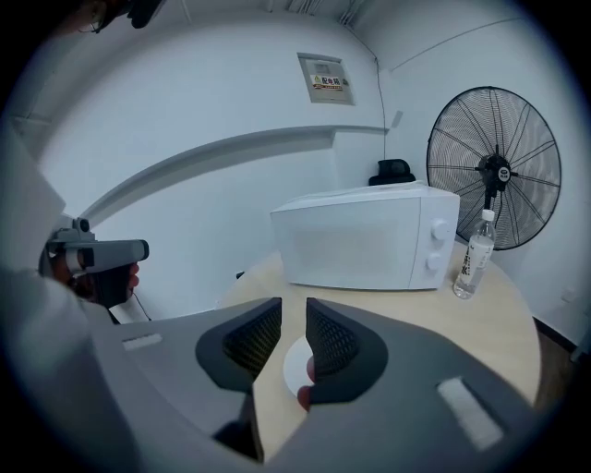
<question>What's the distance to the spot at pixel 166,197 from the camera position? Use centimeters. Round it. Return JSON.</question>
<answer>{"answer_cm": 88}</answer>
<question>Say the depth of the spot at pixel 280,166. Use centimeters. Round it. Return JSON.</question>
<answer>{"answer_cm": 108}</answer>
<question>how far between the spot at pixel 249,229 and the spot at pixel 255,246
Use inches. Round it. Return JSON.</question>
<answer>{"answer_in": 6}</answer>
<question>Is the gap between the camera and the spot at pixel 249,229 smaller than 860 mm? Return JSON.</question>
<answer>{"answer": false}</answer>
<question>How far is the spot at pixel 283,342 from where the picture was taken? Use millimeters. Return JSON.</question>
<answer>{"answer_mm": 270}</answer>
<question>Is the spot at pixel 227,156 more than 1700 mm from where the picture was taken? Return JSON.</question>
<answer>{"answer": false}</answer>
